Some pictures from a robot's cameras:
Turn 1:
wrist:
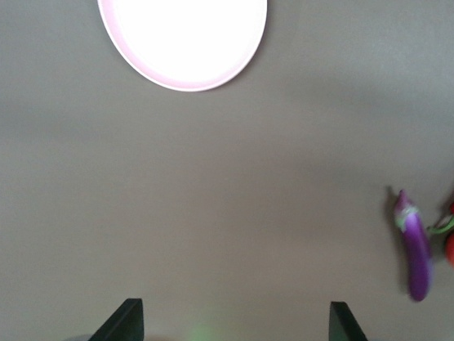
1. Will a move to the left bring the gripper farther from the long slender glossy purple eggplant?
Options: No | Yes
Yes
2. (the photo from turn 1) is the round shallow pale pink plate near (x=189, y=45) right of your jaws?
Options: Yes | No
No
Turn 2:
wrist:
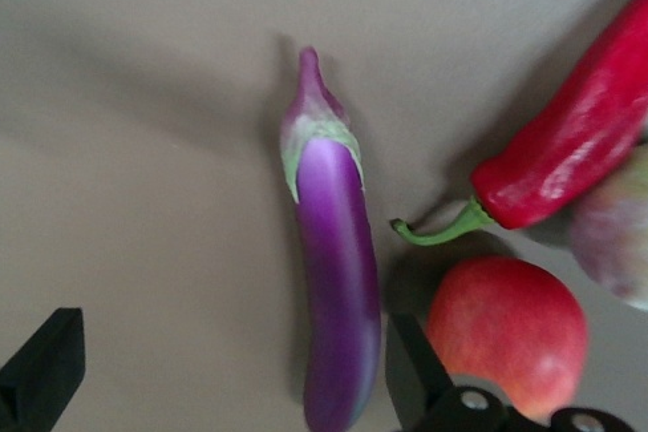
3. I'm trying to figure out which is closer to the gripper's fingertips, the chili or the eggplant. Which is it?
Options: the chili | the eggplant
the eggplant
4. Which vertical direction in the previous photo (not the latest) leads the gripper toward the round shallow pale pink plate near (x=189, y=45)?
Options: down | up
up
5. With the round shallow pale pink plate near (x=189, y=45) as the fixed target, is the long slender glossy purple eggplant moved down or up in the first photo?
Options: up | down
up
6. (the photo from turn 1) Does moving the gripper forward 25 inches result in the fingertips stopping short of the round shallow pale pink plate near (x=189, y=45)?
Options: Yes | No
No
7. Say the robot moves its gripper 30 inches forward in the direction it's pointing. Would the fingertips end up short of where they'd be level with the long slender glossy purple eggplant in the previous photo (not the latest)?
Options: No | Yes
No
